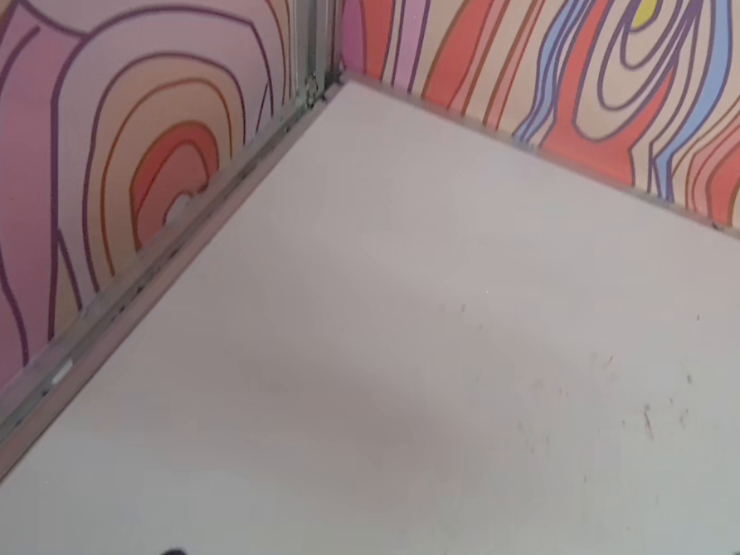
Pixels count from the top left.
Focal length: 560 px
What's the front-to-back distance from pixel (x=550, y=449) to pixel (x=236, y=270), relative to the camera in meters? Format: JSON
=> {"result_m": 0.060}
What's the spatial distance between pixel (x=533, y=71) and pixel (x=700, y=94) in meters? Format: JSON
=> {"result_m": 0.142}
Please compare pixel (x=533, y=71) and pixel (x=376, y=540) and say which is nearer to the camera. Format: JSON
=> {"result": "pixel (x=376, y=540)"}
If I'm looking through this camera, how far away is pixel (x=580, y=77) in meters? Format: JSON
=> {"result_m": 0.462}
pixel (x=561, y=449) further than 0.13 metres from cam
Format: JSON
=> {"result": true}
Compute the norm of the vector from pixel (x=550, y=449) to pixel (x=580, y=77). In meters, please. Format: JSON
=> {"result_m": 0.306}
